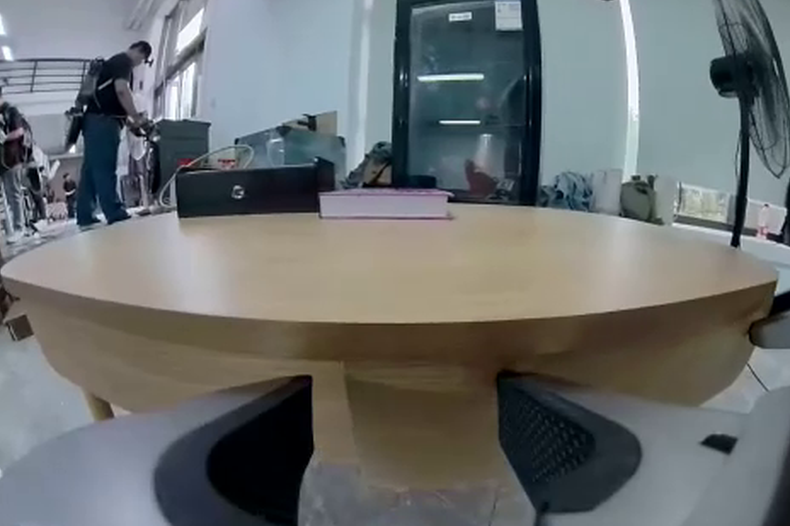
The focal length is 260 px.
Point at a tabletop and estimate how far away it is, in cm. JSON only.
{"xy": [387, 273], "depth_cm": 12.1}
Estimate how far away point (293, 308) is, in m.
0.082
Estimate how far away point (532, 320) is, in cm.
8.0
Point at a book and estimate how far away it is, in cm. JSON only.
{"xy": [383, 205], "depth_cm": 29.9}
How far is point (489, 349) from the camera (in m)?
0.079
